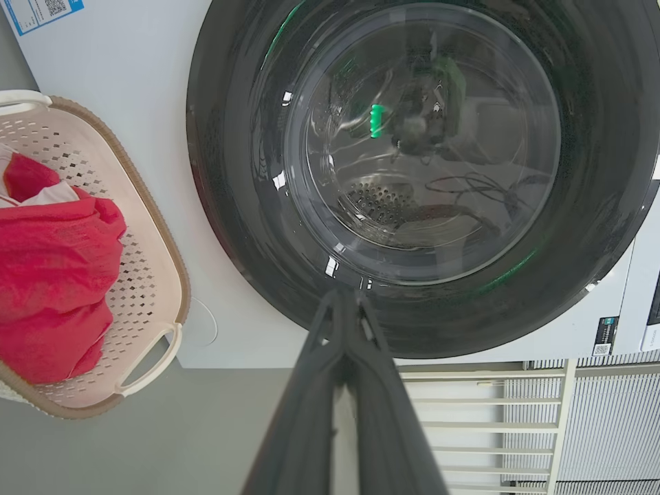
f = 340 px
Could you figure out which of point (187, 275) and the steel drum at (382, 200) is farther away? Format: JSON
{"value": "point (187, 275)"}
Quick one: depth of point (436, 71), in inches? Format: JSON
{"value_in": 12.3}
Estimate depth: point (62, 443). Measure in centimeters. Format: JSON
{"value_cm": 40.5}
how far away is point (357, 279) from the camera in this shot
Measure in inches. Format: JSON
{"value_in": 16.0}
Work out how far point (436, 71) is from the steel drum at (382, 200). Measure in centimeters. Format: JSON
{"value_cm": 14.2}
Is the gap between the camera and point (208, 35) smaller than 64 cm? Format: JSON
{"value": true}
